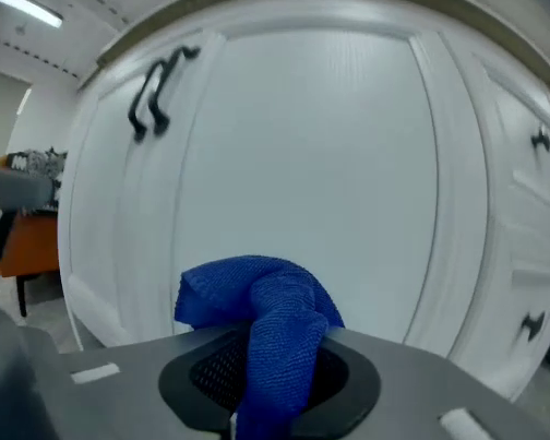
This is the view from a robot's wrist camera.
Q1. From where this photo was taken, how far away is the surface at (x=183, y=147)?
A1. About 124 mm.

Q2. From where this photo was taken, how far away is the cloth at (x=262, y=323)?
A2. About 71 mm.

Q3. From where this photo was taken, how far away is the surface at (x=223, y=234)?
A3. About 111 mm.

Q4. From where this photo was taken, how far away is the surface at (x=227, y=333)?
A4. About 74 mm.

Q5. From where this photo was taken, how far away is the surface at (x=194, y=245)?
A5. About 115 mm.

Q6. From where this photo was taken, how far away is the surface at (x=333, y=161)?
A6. About 101 mm.

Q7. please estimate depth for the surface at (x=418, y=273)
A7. About 84 mm.

